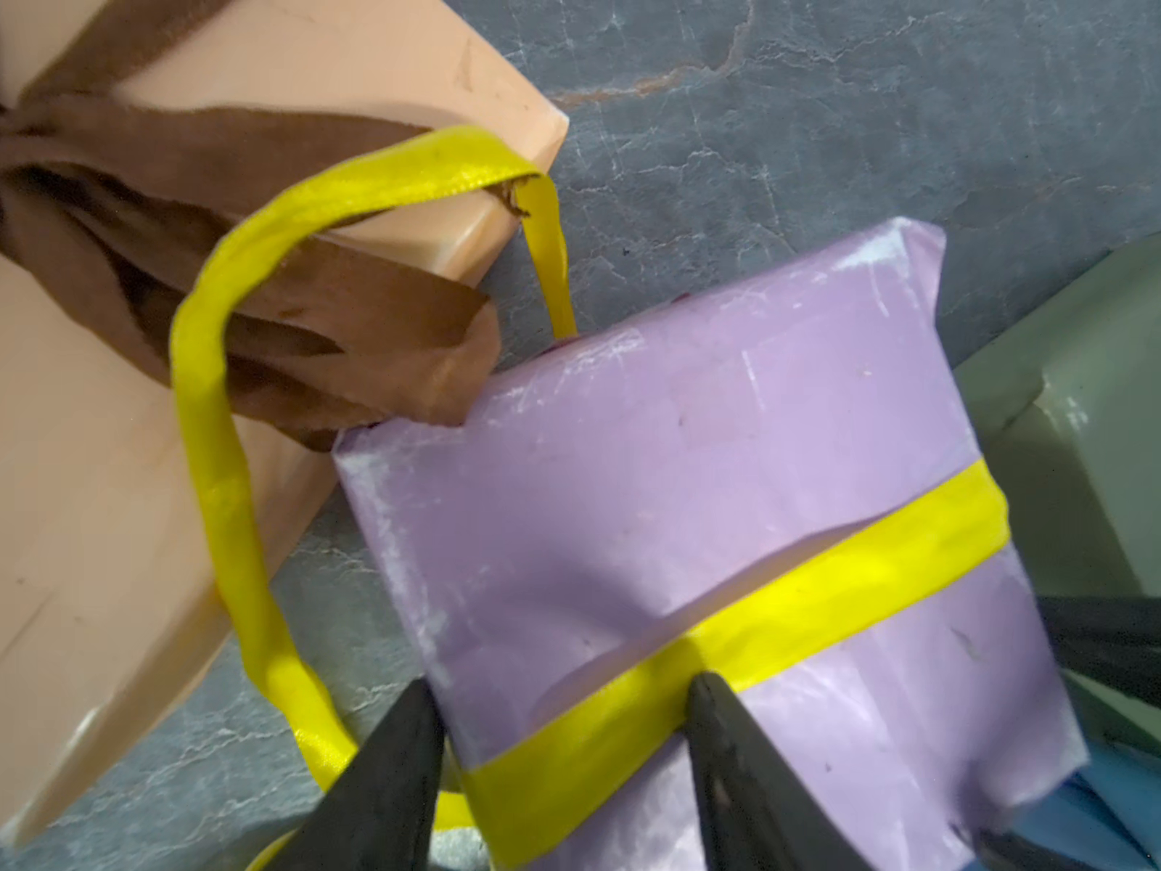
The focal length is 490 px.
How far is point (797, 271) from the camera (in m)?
0.099
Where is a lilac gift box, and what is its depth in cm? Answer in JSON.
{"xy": [696, 443], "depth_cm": 9.3}
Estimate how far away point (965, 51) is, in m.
0.225
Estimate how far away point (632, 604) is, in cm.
8.7
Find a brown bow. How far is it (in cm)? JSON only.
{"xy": [106, 189], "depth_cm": 8.4}
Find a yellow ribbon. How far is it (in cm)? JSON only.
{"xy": [546, 784], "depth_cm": 8.1}
